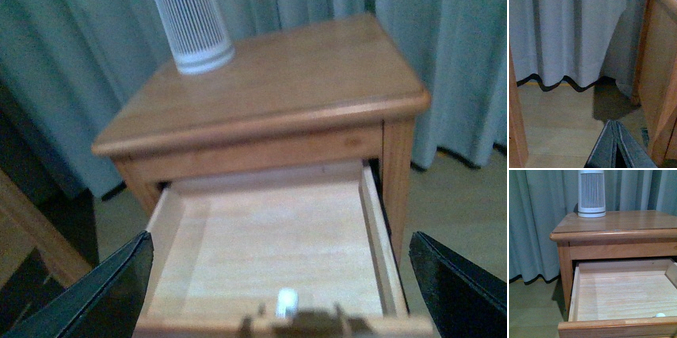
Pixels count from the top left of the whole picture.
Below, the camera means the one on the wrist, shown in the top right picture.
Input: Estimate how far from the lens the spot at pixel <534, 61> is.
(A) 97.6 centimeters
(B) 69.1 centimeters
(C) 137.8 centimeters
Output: (A)
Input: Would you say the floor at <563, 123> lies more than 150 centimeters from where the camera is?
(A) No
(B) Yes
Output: (A)
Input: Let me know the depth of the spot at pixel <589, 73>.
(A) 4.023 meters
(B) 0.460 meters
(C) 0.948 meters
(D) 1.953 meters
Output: (C)
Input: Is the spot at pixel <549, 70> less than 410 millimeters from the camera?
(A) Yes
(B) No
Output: (B)
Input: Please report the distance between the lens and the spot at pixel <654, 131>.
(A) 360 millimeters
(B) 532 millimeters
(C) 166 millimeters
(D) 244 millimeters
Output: (B)
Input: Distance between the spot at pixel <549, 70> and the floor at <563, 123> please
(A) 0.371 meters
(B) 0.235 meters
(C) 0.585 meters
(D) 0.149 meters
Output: (B)
